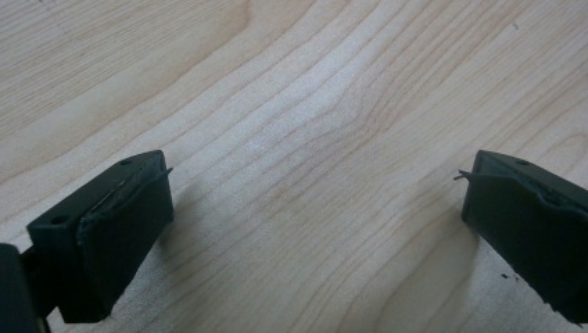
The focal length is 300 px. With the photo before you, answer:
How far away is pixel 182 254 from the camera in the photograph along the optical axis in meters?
0.092

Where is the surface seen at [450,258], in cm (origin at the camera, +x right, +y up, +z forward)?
(4.8, -2.8, 9.2)

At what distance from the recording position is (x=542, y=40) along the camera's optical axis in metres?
0.124

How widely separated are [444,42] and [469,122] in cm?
3.8

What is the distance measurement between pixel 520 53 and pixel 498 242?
3.61 inches

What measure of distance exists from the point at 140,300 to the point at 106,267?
1.42 inches

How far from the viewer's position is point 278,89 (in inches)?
4.52

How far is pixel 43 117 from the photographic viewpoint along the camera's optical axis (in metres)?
0.110

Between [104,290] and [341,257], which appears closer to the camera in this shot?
[104,290]

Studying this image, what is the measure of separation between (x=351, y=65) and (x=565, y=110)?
0.081 meters

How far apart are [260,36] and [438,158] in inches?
3.34

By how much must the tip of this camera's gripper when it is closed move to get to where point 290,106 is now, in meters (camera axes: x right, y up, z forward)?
(-0.011, 0.024, 0.000)

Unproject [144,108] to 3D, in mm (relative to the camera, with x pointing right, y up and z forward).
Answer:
(-55, 22, 111)

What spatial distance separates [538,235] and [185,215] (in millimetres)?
92

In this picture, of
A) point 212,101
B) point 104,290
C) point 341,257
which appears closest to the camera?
point 104,290

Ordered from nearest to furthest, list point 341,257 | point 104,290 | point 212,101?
point 104,290 < point 341,257 < point 212,101

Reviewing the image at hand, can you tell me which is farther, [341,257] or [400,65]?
[400,65]

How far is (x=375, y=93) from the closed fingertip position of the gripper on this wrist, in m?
0.036

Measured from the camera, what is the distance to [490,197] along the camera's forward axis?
7.2 centimetres

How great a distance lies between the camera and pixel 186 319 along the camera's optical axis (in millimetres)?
85

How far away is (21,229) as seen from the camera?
94mm

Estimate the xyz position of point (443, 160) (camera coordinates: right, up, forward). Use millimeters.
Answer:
(51, 2, 104)

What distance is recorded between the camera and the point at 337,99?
113mm

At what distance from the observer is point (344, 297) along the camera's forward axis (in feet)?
0.287

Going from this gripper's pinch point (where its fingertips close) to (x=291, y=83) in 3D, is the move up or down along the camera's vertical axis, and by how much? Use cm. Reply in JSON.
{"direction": "up", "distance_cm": 3.4}

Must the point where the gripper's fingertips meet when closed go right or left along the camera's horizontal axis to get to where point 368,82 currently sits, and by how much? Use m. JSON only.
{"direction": "right", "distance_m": 0.019}
